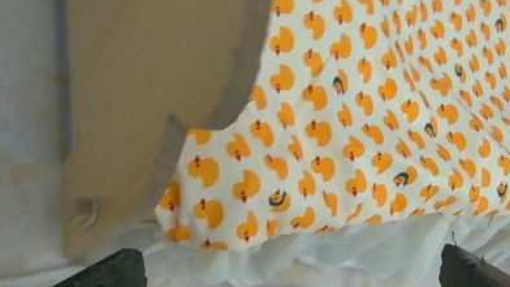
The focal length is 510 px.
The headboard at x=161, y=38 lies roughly 9 centimetres from the fingertips.
